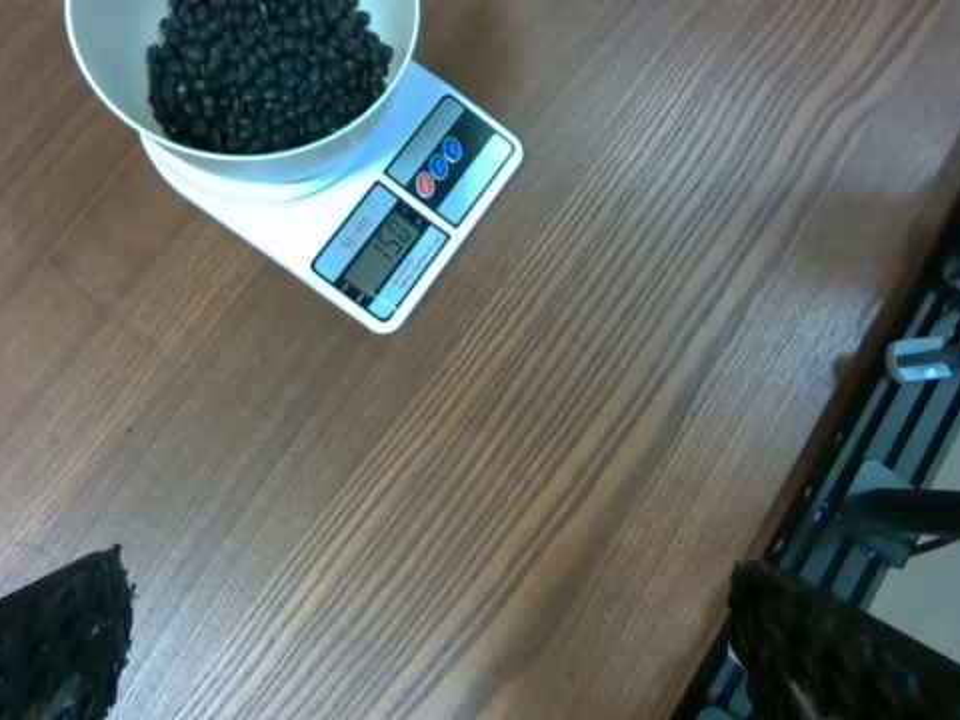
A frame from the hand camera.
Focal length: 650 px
Query: how far forward must the claw go to be level with the white scale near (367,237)
(1) 4.4 centimetres
(2) 8.4 centimetres
(3) 30.3 centimetres
(4) 15.9 centimetres
Result: (3) 30.3 centimetres
Query: Tool frame: the white bowl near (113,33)'s up/down offset from the tool axis?
(1) up 7.9 centimetres
(2) down 7.9 centimetres
Result: (1) up 7.9 centimetres
Query: How far away along the pointing direction is the white bowl from the gripper fingertips?
(1) 49.2 centimetres
(2) 29.5 centimetres
(3) 17.7 centimetres
(4) 10.6 centimetres
Result: (2) 29.5 centimetres
Query: Relative to the gripper, how far over to the left or right is the white scale?
(1) left 4.6 centimetres
(2) right 4.6 centimetres
Result: (1) left 4.6 centimetres
Query: The white bowl right of the gripper?
(1) No
(2) Yes
Result: (1) No
